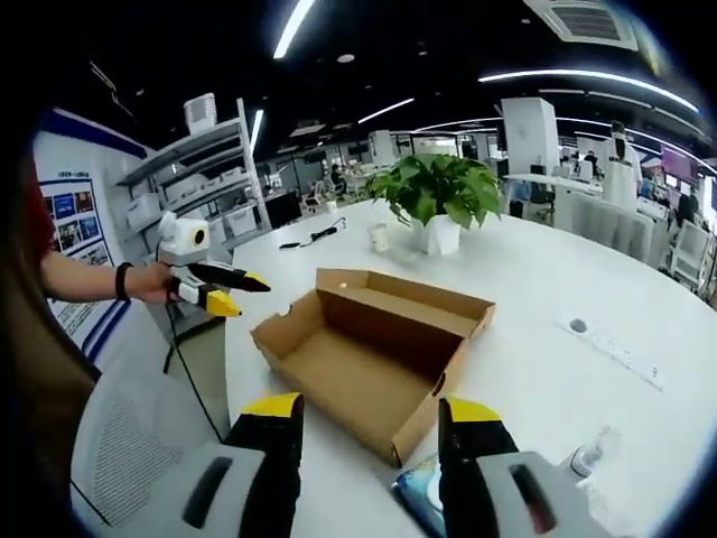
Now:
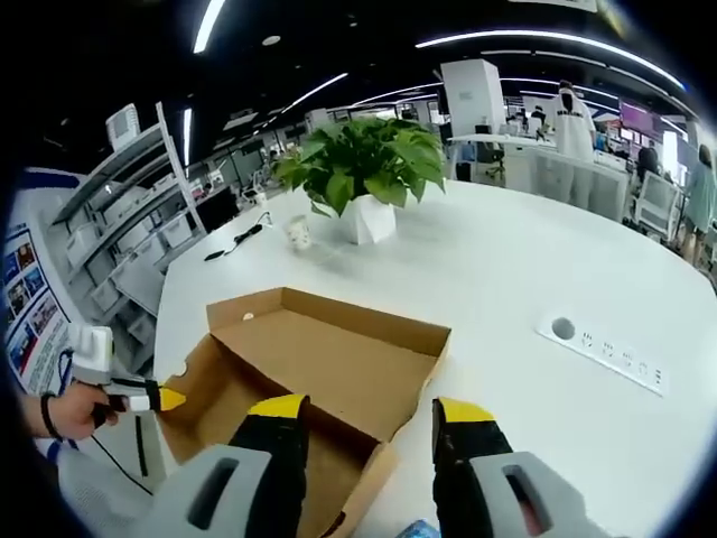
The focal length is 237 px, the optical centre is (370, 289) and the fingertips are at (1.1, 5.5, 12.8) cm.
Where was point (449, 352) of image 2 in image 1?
[492, 321]
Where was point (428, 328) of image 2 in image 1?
[477, 301]
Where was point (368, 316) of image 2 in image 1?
[432, 292]
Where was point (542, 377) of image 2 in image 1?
[559, 352]
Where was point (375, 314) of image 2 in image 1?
[438, 290]
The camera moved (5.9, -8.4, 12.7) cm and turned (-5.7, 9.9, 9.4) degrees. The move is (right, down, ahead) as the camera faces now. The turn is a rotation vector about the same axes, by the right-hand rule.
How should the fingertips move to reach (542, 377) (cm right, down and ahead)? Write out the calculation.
Match in image 1: (559, 352)
Lens distortion: too large to triangulate
Depth: about 21.8 cm
Right of the camera: about 21.1 cm
Down from the camera: about 10.8 cm
From the fingertips = (right, down, depth) - fingertips = (21.1, 10.8, 21.8) - (1.1, 5.5, 12.8) = (20.0, 5.3, 9.0) cm
Would the fingertips close on that exact spot? no
